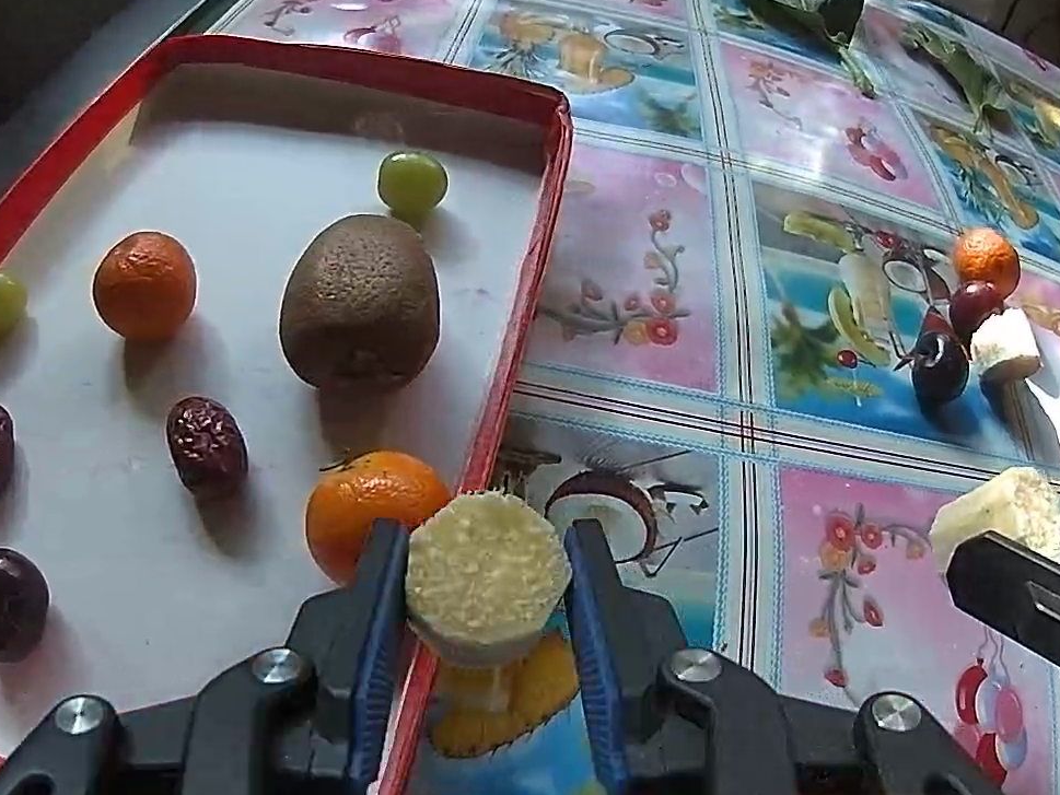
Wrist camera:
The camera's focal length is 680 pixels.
### A laser rangefinder at the camera fires one pulse that strikes both the kiwi at (360, 304) and the pale round fruit slice at (486, 574). Does the reflection off the kiwi at (360, 304) come back earlier?
(A) no
(B) yes
(A)

### With only the camera's flash as light, would the pale round fruit slice at (486, 574) receive less flash light than the kiwi at (360, 304)?
(A) no
(B) yes
(A)

### To centre the kiwi at (360, 304) in the photo, should the kiwi at (360, 304) be slid left or right, as seen from the camera?
(A) right
(B) left
(A)

### Which of the pale round fruit slice at (486, 574) or the kiwi at (360, 304) sits with a smaller gap to the image's lower border?
(A) the pale round fruit slice
(B) the kiwi
(A)

### Were the kiwi at (360, 304) exchanged with an item placed at the very middle of the picture, in which direction, left or right, would the item be carried?
(A) left
(B) right
(A)

